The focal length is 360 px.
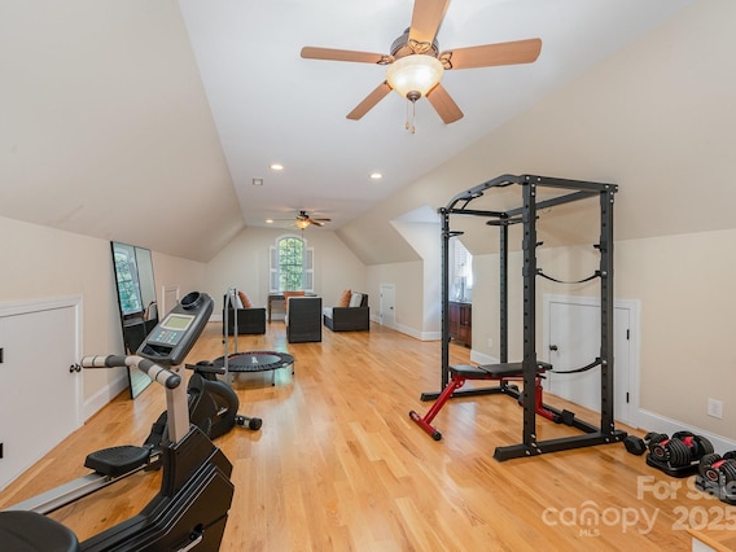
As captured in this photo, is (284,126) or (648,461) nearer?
(648,461)

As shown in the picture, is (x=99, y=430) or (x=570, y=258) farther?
(x=570, y=258)

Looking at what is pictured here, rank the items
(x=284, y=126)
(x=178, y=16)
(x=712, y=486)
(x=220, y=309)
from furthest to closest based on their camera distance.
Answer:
(x=220, y=309) → (x=284, y=126) → (x=712, y=486) → (x=178, y=16)

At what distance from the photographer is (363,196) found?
19.4ft

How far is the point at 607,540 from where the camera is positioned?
1.74 meters

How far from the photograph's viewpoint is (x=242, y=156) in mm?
4032

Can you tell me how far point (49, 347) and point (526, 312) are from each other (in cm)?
341

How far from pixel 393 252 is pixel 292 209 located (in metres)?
2.42

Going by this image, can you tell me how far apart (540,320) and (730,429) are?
1767 mm

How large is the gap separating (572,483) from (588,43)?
8.47 feet

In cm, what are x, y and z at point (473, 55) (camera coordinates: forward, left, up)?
(175, -51, 106)

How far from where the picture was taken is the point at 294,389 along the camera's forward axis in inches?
156

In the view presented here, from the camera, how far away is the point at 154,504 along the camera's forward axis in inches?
52.0

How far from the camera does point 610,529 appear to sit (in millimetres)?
1829

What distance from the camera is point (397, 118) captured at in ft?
10.2

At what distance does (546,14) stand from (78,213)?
3.30 meters

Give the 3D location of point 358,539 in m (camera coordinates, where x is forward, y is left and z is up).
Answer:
(1.71, 0.05, -1.25)

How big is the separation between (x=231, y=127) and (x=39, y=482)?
9.68 ft

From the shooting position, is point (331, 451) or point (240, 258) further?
point (240, 258)

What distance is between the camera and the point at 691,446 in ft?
7.71

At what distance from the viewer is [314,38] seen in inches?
81.4

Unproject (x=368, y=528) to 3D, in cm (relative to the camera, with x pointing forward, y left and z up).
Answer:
(179, 0, -125)

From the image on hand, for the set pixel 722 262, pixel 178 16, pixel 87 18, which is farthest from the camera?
pixel 722 262
